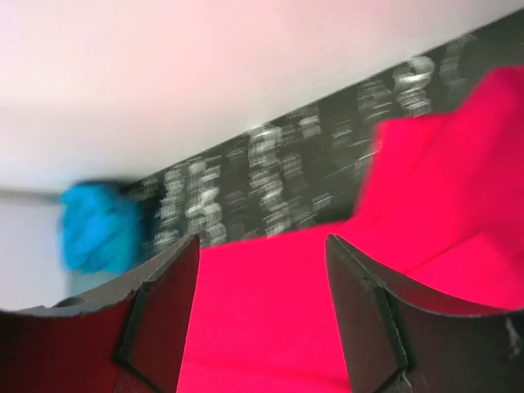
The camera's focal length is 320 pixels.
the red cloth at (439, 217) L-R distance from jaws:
0.17 meters right
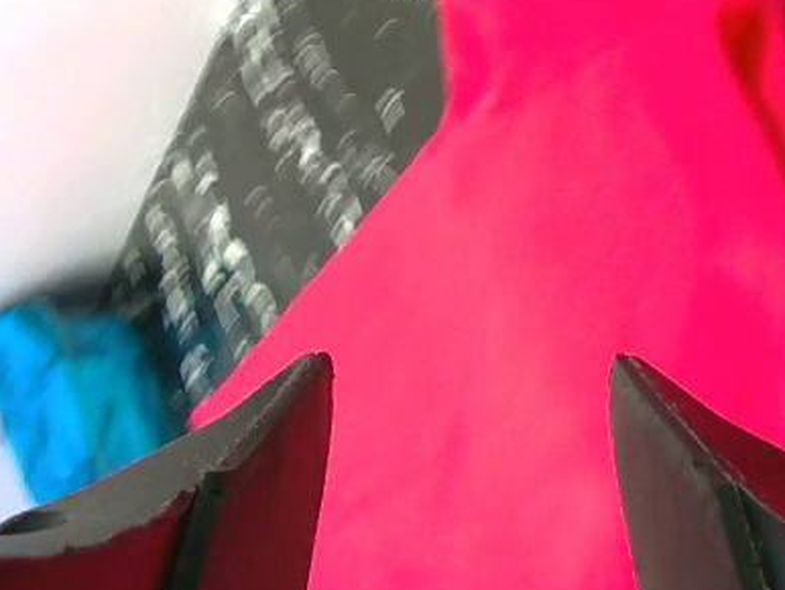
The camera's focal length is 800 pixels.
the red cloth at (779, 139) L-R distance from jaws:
0.09 meters right
